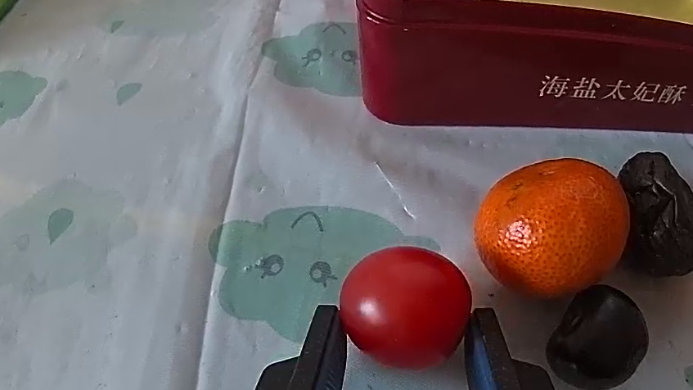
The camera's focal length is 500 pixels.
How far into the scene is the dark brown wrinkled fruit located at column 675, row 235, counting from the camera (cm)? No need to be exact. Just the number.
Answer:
12
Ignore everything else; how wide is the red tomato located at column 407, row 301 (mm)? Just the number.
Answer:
29
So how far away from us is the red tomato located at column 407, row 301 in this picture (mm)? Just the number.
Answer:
106
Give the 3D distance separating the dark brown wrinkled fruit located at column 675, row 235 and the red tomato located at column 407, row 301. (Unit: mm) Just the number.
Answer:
76
